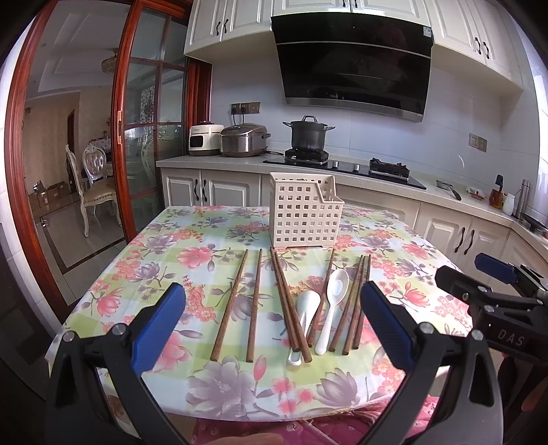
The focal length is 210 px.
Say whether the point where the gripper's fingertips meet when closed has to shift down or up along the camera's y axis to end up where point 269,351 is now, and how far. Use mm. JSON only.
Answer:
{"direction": "down", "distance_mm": 119}

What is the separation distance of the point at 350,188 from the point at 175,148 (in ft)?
4.745

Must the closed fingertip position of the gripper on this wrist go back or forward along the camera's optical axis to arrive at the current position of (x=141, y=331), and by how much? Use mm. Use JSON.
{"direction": "back", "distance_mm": 64}

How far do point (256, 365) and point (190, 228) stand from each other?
40.5 centimetres

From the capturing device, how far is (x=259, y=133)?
1267 millimetres

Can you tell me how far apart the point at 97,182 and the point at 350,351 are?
134.00 inches

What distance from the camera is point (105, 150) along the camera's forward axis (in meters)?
2.783

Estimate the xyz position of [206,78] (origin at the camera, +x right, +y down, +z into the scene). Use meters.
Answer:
(-0.577, -1.269, 1.444)

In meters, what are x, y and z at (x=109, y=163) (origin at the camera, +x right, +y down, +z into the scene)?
(-2.706, -1.028, 2.601)

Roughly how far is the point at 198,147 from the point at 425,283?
1432 mm

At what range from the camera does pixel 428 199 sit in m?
0.700

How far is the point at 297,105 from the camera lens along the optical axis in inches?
52.00

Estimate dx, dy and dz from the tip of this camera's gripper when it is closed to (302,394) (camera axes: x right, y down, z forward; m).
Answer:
(0.032, 0.146, 0.040)

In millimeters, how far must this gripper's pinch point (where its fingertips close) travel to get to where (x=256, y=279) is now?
229

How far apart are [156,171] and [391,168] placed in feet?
5.277

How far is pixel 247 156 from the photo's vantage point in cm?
125.3

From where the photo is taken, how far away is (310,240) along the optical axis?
45.0cm

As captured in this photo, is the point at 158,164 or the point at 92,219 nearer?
the point at 158,164

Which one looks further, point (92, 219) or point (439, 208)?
point (92, 219)

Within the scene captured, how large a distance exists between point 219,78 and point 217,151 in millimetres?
753

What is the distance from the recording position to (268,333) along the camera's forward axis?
251mm

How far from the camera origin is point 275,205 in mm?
405

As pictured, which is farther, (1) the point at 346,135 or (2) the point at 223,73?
(2) the point at 223,73

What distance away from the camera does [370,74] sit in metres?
0.888

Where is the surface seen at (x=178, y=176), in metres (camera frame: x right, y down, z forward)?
(-0.592, -0.306, 1.215)

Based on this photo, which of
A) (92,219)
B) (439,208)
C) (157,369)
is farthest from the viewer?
(92,219)

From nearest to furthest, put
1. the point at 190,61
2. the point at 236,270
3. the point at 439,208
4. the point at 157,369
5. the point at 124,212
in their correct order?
1. the point at 157,369
2. the point at 236,270
3. the point at 439,208
4. the point at 124,212
5. the point at 190,61
